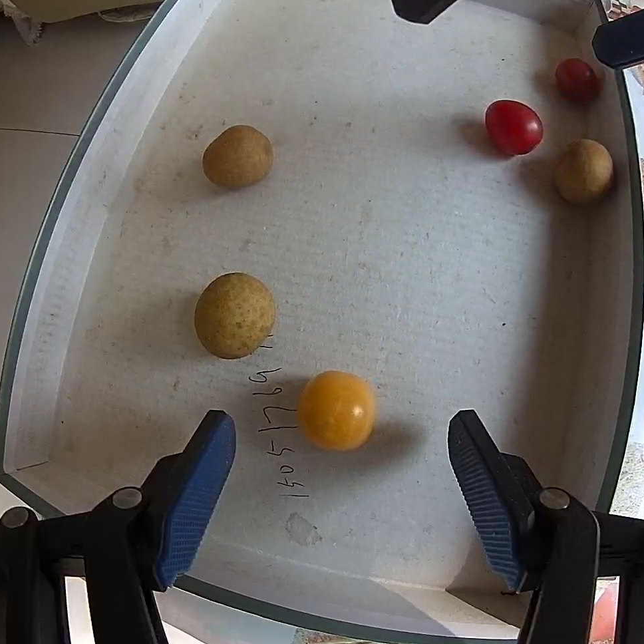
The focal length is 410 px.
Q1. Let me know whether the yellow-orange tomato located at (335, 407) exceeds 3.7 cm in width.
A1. No.

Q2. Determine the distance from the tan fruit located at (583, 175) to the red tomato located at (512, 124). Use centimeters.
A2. 3.3 cm.

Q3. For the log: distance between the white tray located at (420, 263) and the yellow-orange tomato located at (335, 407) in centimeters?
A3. 6.1 cm.

